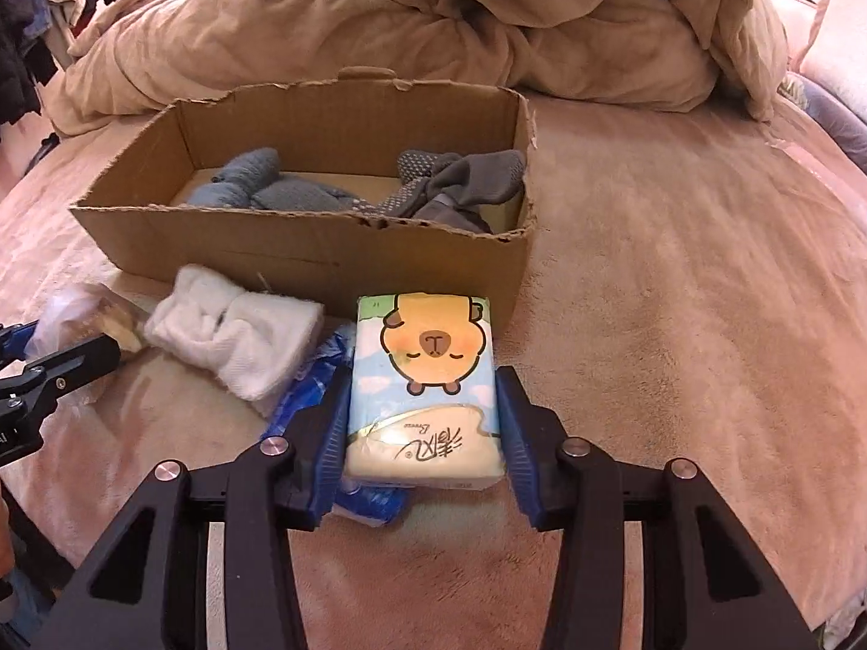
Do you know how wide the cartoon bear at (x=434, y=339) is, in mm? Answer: 33
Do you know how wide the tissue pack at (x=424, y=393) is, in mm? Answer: 43
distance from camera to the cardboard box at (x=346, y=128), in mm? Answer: 221
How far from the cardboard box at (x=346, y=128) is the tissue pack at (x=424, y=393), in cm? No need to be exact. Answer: 18
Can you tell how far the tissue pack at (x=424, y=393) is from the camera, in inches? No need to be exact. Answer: 4
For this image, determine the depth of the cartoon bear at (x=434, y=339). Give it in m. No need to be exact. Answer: 0.12
